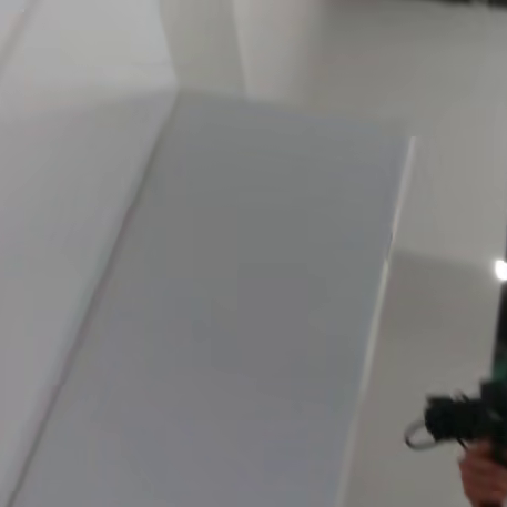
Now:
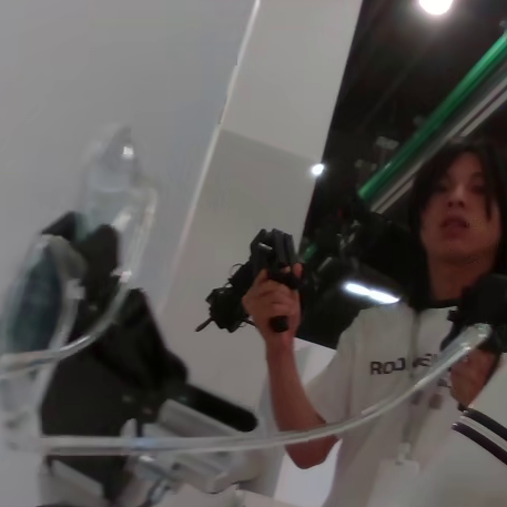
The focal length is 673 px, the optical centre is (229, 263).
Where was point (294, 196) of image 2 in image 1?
[479, 306]
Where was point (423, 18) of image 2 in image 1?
out of view
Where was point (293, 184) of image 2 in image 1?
[476, 295]
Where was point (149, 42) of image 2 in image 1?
[318, 194]
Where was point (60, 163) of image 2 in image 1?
[249, 309]
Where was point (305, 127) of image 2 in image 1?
[482, 235]
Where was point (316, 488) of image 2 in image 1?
out of view
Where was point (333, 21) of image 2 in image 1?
[498, 130]
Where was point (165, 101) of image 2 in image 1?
[337, 244]
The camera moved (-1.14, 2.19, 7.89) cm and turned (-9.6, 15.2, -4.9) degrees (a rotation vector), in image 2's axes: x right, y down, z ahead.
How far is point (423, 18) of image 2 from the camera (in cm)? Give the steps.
Match in image 1: out of view, so can't triangulate
Estimated depth ≈ 420.2 cm
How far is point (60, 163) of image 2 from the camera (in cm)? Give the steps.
Match in image 1: (249, 309)
Lens distortion: small
Corrected for the turn = (249, 309) rotated by (9.6, -15.2, 4.9) degrees = (68, 189)
Disparity in y = 189 − 163 = 26 px
Pixels from centre = 189 − 263 = -74 px
Depth = (focal length × move down − pixels from centre × move ahead) ÷ disparity = (673 × 2.19 − (-74) × 7.89) ÷ 26 = (1473.87 − (-583.86)) ÷ 26 = 2057.73 ÷ 26 = 79.1 cm
